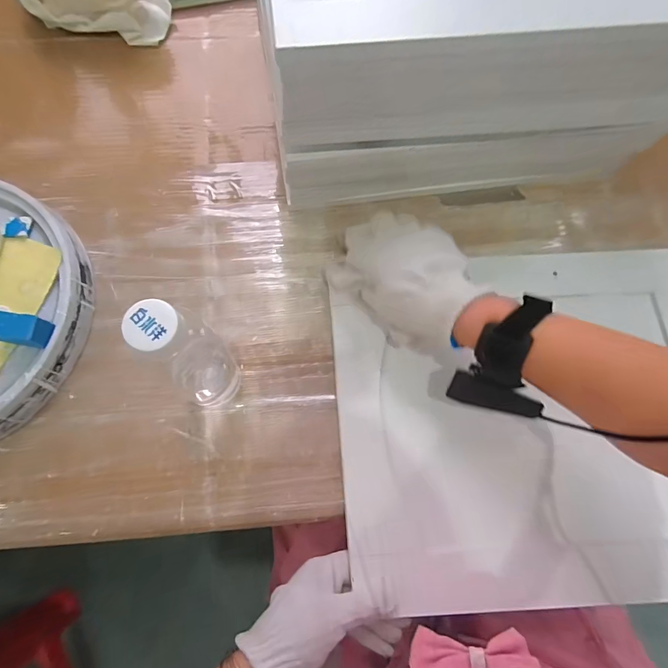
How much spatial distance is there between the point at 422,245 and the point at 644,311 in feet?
0.89

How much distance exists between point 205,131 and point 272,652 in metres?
0.54

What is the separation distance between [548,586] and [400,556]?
13.2cm

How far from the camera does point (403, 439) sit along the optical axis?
0.38 m

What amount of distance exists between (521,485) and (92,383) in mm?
432

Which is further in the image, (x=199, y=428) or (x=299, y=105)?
(x=199, y=428)

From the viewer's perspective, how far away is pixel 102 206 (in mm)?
431

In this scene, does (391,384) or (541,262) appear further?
(541,262)

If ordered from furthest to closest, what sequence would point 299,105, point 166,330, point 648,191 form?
1. point 648,191
2. point 299,105
3. point 166,330

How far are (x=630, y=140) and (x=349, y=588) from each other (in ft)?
1.72

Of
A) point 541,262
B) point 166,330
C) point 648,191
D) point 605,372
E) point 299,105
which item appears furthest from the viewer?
point 648,191

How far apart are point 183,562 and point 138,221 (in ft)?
3.25

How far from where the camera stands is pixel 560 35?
301 mm

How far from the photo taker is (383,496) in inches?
13.95

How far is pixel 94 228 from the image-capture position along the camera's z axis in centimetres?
41.6

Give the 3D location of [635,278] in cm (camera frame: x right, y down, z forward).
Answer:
(31.8, -5.7, 44.3)

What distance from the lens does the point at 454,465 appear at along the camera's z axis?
0.38 m

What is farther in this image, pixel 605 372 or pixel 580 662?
pixel 580 662

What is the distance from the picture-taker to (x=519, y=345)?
0.30 metres

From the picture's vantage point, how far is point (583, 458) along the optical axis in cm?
38.7

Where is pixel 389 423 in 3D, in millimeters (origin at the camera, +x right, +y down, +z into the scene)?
(51, 88, 377)

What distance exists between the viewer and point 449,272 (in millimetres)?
340

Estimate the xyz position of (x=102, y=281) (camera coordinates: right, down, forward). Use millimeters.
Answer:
(-254, -57, 396)
